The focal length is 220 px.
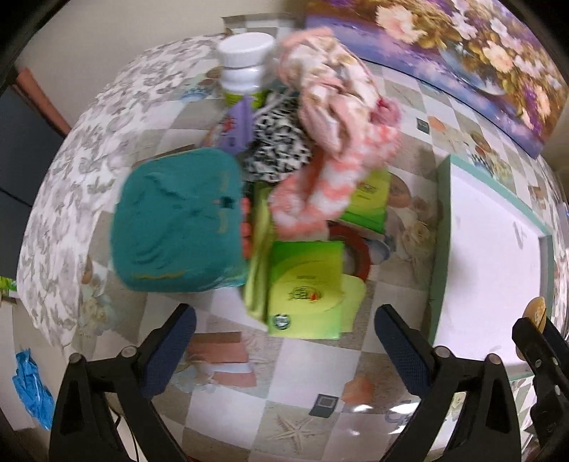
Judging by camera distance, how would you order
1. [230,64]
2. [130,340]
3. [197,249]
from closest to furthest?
[197,249] → [230,64] → [130,340]

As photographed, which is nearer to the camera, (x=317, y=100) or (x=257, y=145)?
(x=317, y=100)

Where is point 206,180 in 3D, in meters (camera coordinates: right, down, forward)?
(-0.040, -0.033, 0.105)

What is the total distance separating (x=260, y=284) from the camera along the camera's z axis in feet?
0.50

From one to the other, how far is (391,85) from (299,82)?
0.796 ft

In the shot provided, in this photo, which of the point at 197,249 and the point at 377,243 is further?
the point at 377,243

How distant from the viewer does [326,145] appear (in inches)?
4.41

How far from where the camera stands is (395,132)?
160 millimetres

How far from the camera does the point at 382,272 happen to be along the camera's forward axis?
176 millimetres

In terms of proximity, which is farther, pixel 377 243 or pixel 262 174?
pixel 377 243

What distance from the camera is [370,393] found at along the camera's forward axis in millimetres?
150

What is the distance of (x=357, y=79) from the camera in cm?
10.8

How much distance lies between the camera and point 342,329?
15.8cm

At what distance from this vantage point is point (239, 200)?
0.365 feet

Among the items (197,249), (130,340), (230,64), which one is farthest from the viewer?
(130,340)

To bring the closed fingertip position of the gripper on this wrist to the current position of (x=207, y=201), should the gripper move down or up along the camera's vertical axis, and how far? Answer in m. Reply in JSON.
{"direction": "up", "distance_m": 0.056}

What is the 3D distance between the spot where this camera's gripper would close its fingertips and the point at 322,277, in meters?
0.03

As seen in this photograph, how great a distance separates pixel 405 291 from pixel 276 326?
121 millimetres

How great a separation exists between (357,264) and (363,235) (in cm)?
2.5

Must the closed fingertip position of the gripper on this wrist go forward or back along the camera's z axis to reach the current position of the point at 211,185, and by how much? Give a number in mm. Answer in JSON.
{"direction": "back", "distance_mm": 26}

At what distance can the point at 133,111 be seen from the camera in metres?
0.24

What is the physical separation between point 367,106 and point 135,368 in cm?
17.9

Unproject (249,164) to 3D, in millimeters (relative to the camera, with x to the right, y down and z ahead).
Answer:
(-24, -57, 148)

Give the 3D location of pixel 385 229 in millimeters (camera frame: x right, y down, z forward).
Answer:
(94, -14, 185)

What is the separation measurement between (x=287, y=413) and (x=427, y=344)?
144mm

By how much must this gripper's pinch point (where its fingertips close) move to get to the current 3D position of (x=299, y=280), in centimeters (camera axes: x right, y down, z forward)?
(1.1, -1.2, 0.5)

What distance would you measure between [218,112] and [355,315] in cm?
26.9
